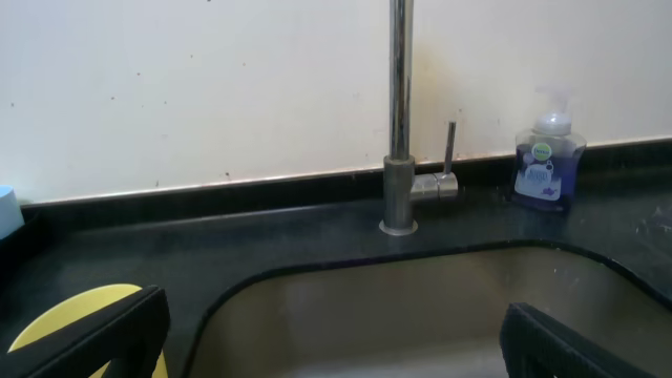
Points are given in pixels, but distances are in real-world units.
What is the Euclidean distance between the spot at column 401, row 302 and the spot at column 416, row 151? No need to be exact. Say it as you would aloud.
twenty-eight centimetres
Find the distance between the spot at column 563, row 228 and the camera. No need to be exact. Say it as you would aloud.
forty-nine centimetres
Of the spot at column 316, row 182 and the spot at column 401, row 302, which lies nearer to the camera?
the spot at column 401, row 302
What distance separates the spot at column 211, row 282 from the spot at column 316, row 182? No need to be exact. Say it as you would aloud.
twenty-four centimetres
